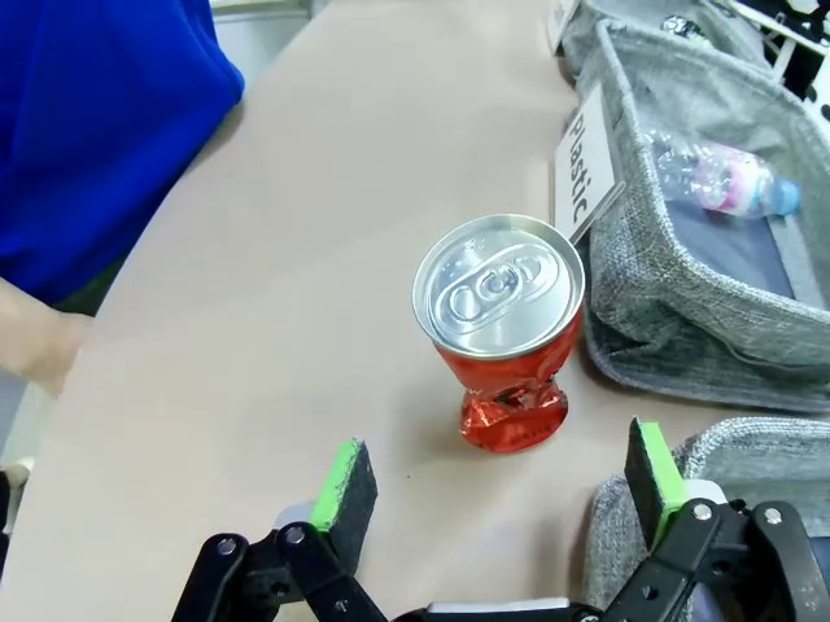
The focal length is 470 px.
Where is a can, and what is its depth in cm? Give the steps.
Pixel: (499, 284)
Opposite edges: (443, 356), (581, 302)
Apparent span = sqrt((581 - 443)**2 + (356 - 302)**2) = 148 px
Actual span ~ 4.3 cm
Distance = focal length * actual span / apparent span = 470 * 4.3 / 148 = 13.7 cm
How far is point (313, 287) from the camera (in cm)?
28.4
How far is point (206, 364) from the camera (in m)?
0.252
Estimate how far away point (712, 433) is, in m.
0.138
